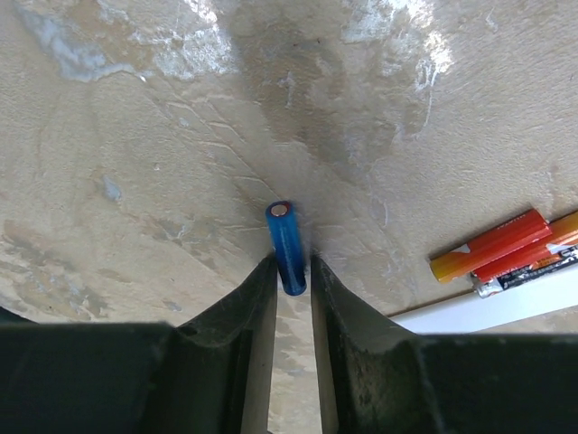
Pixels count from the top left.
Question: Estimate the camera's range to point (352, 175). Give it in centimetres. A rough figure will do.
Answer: 12 centimetres

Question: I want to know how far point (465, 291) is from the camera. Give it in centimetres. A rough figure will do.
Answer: 16 centimetres

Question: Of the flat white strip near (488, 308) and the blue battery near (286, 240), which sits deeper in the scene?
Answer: the flat white strip

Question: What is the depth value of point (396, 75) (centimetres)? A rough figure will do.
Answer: 10 centimetres

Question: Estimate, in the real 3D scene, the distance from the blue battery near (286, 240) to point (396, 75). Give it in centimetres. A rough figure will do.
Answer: 7 centimetres

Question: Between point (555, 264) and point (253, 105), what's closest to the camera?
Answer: point (253, 105)

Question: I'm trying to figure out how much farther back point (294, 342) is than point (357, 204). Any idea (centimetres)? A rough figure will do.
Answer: 6 centimetres

